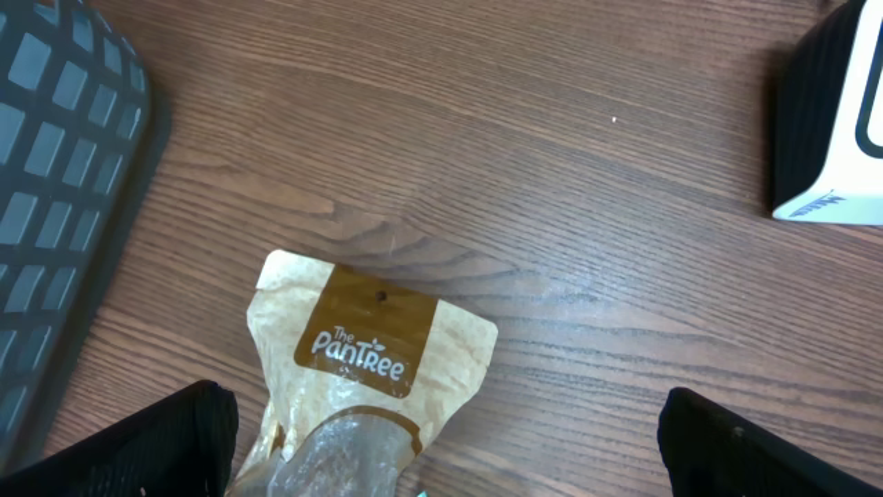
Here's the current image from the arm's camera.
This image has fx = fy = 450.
Robot self-check: advance 300mm in gripper direction; still short of the brown Pantree pouch?
Answer: No.
so is the brown Pantree pouch left of the tool tip or what
Answer: Yes.
